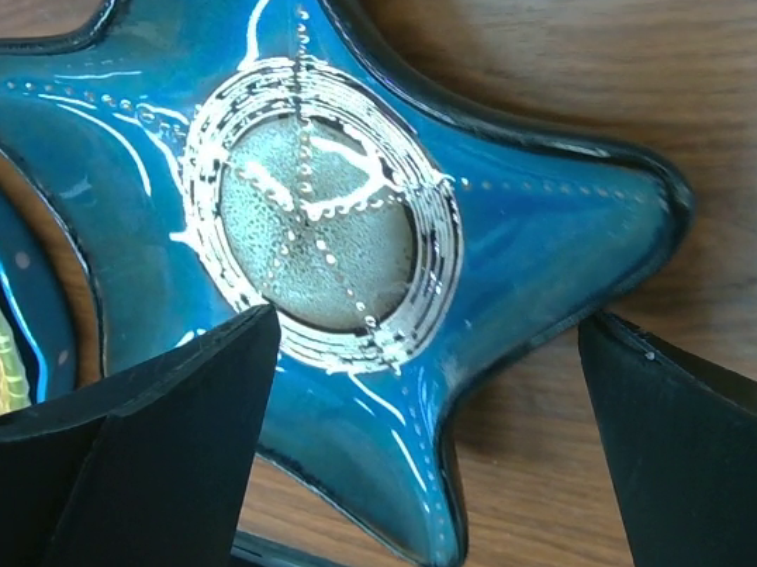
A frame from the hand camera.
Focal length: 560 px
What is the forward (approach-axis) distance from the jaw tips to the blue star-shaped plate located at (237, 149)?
2.2 in
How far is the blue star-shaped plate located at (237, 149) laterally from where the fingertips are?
2.4 in to the left
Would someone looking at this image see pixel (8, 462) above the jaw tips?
no
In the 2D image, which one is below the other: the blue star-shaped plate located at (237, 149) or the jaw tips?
the jaw tips
